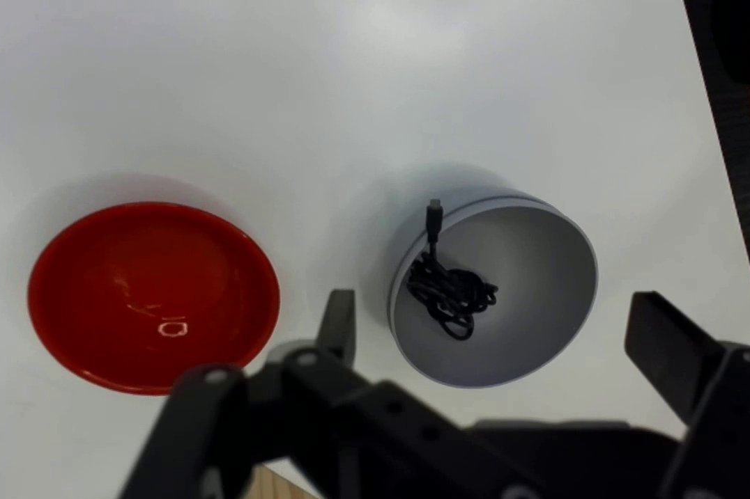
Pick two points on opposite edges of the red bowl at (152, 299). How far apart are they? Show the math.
Physical size ≈ 16.5 cm
Edges: (38, 336), (265, 255)
Size in the image = √((265 − 38)² + (336 − 255)²) = 241 px
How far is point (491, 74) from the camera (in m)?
0.402
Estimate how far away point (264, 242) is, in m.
0.419
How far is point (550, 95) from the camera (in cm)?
42.2
